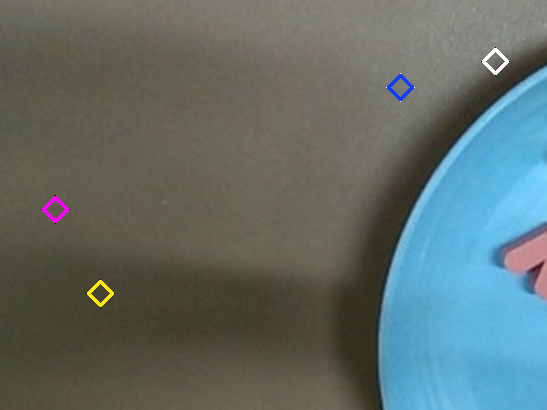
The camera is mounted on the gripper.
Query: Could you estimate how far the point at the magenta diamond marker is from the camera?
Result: Roughly 264 millimetres from the viewpoint.
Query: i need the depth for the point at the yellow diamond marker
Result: That's 269 millimetres.
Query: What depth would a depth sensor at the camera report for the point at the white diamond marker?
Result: It's roughly 251 millimetres from the lens.
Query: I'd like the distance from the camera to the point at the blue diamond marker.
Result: Roughly 253 millimetres from the viewpoint.
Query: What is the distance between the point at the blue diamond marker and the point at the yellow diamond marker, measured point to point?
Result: ~114 millimetres
